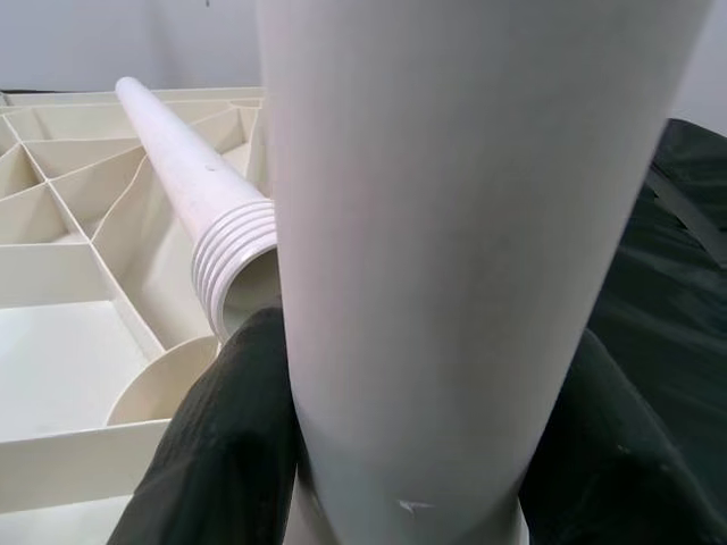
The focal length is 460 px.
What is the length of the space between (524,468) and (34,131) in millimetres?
443

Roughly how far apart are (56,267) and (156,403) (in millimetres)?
118

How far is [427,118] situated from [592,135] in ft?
0.056

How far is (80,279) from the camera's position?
238 millimetres

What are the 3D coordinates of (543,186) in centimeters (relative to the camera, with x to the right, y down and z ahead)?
(2.0, -0.9, 4.9)

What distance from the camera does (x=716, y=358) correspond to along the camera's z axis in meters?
0.299

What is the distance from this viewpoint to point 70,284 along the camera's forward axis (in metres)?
0.240

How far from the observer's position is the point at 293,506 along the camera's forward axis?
0.230 feet

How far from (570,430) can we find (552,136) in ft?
0.117

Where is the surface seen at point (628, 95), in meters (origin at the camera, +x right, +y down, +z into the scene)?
(0.027, -0.017, 0.045)

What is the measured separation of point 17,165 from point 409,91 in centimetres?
34.9

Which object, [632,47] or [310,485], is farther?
[310,485]

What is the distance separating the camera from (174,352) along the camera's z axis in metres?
0.157

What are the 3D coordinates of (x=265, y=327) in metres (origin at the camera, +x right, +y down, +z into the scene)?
(-0.014, 0.008, 0.067)

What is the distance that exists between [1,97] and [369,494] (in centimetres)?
47.9

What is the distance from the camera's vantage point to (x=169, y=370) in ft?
0.522

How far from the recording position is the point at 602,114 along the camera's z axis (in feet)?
0.150

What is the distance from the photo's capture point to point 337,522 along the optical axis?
64 mm

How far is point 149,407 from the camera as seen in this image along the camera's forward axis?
0.510 ft
